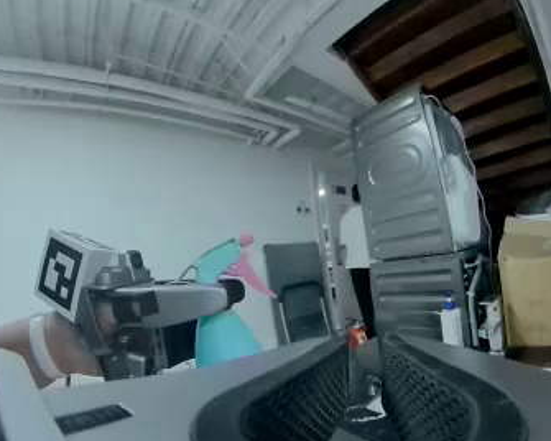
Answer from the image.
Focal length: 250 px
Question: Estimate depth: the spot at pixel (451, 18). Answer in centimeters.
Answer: around 109.4 centimeters

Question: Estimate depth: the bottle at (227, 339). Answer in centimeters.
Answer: around 23.7 centimeters

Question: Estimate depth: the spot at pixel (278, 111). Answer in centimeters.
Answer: around 244.5 centimeters

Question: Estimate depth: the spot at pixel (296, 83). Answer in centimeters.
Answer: around 222.6 centimeters

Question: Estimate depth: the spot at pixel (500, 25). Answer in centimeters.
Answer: around 89.6 centimeters

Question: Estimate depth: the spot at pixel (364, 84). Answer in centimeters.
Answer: around 171.8 centimeters

